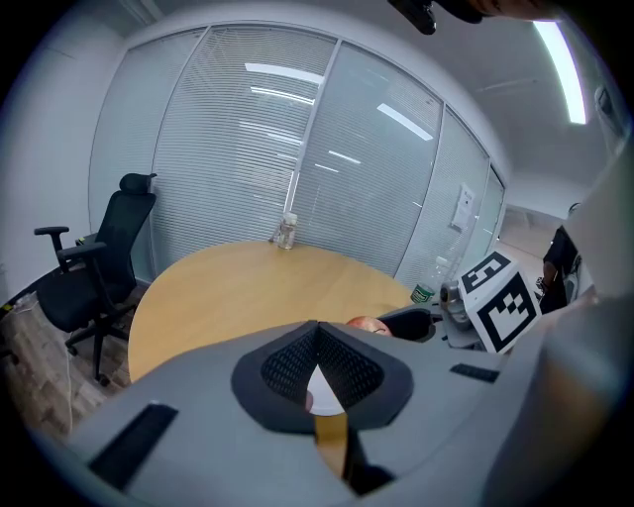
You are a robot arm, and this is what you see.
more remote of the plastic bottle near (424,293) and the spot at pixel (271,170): the spot at pixel (271,170)
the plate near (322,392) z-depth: 7.3 inches
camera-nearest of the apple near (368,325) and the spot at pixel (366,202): the apple near (368,325)
